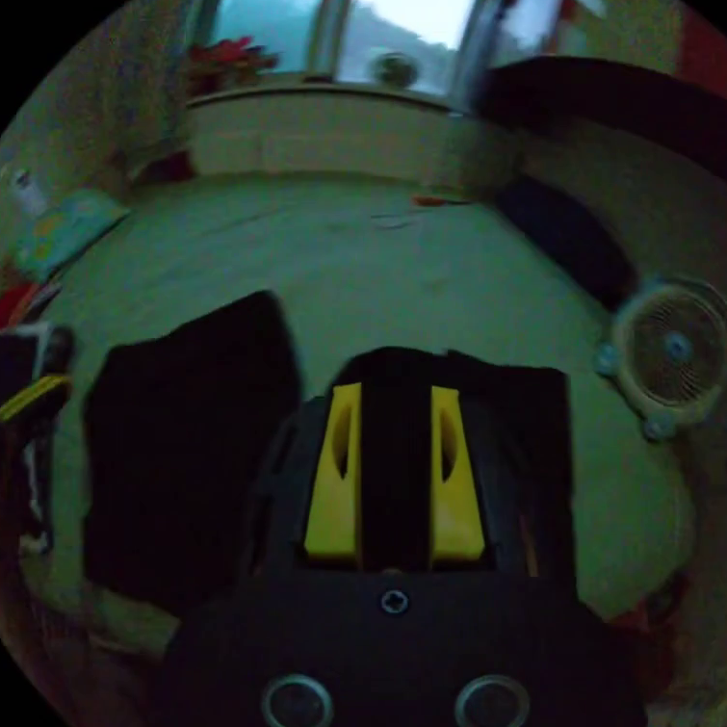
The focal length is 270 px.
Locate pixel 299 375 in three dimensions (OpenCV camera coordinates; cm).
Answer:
(-10.3, 1.7, 43.4)

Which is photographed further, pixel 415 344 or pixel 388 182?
pixel 388 182

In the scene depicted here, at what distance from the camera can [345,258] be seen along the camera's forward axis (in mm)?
708

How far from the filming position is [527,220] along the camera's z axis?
3.546 ft

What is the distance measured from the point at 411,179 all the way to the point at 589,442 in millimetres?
1693

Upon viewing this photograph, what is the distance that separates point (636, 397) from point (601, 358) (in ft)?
0.442

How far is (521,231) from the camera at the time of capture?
1.114 metres

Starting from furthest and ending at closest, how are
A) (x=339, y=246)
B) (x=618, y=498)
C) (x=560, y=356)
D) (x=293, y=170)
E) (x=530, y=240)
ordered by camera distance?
1. (x=293, y=170)
2. (x=530, y=240)
3. (x=339, y=246)
4. (x=560, y=356)
5. (x=618, y=498)

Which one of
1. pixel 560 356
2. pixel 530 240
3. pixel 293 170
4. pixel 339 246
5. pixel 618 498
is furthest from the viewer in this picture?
pixel 293 170

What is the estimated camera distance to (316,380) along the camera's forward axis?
1.424ft

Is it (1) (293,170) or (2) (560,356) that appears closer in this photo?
(2) (560,356)

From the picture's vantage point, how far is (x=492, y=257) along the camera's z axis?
2.729 feet

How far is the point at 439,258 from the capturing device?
765 millimetres

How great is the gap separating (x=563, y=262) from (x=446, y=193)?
81.8 centimetres

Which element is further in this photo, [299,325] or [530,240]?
[530,240]

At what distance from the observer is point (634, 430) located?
0.402m

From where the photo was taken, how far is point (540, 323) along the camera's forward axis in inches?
24.04

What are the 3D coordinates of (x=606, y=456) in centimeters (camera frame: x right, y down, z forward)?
(46.9, 17.0, 36.4)

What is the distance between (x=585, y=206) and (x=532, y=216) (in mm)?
292

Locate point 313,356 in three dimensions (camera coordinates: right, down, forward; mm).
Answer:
(-87, -13, 468)

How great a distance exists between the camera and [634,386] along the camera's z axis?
43.2 cm

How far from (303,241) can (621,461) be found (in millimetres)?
977

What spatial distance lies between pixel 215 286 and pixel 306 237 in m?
0.327
